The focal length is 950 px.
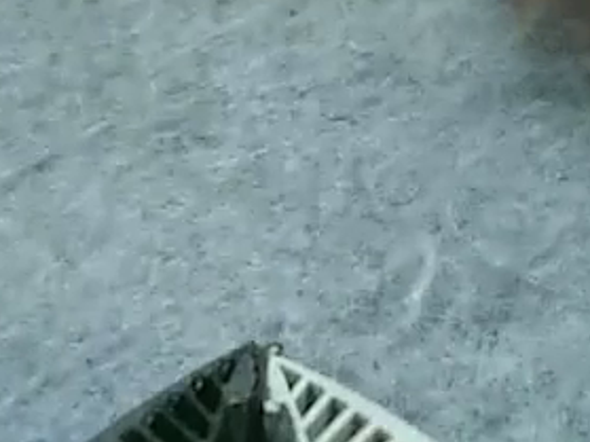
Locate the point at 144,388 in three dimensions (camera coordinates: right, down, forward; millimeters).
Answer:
(-31, 35, 199)

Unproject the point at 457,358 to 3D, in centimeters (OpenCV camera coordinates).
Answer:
(3.3, 2.8, 19.0)

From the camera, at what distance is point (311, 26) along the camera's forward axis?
22.5cm

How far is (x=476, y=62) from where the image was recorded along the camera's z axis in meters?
0.21

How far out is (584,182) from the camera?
0.20 metres

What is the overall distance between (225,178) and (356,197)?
30 mm

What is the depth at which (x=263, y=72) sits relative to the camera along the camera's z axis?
222mm

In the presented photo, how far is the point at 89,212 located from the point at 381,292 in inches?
2.70

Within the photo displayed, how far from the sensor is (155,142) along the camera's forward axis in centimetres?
22.0

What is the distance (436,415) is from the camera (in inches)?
7.38

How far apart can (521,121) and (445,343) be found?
0.05 meters

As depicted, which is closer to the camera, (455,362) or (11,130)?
(455,362)

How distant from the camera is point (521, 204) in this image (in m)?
0.20

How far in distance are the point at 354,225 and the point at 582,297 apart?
0.162 feet

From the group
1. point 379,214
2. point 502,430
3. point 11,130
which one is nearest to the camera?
point 502,430

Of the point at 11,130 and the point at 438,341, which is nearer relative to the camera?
the point at 438,341

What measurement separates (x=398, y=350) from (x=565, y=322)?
0.111ft

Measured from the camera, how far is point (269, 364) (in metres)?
0.13

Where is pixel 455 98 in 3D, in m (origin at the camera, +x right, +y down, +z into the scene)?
(0.036, -0.027, 0.212)

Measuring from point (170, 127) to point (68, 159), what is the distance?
0.081 feet

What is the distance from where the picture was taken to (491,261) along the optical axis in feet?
0.65

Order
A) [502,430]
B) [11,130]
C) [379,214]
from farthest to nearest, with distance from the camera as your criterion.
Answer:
[11,130] → [379,214] → [502,430]

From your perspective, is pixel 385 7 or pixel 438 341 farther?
pixel 385 7
